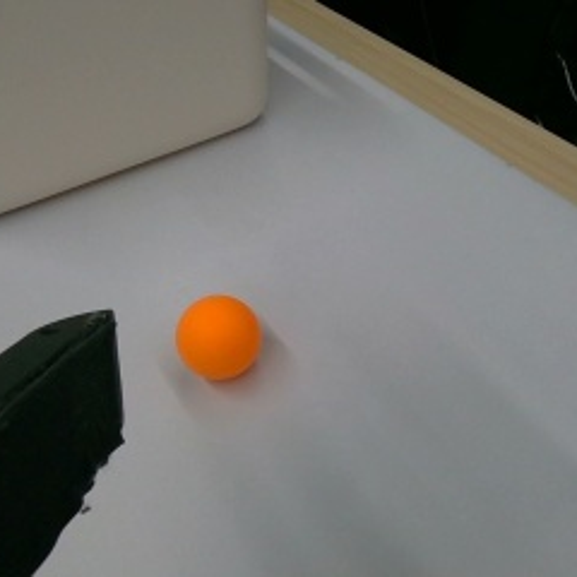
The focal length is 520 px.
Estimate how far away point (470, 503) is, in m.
0.219
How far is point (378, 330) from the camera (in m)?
0.279
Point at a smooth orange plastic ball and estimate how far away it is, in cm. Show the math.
Pixel: (217, 325)
Endpoints: (189, 367), (248, 307)
Span in pixels = sqrt((248 - 189)^2 + (367 - 307)^2) = 84 px
Actual span ≈ 3.8 cm
Depth = focal length * actual span / span in pixels = 520 * 3.8 / 84 = 23.5 cm
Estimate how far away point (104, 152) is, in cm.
33.5
